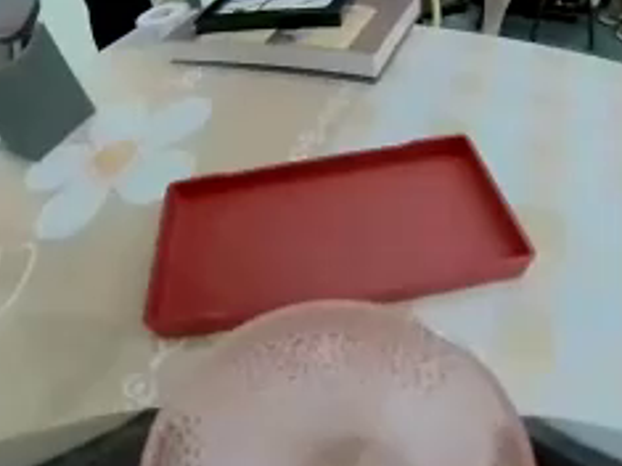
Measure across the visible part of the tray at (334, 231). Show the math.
Real span ≈ 20.5 cm
Opposite edges: (153, 265), (510, 202)
Span in the image = √((510 − 153)² + (265 − 202)²) = 363 px
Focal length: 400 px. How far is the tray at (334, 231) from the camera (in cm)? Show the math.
Distance = focal length × real span ÷ span in the image = 400 × 20.5 ÷ 363 = 22.6 cm
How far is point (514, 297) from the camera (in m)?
0.188
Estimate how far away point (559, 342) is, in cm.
17.0
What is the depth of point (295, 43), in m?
0.335
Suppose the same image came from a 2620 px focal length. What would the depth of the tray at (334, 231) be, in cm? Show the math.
Distance = focal length × real span ÷ span in the image = 2620 × 20.5 ÷ 363 = 148.0 cm
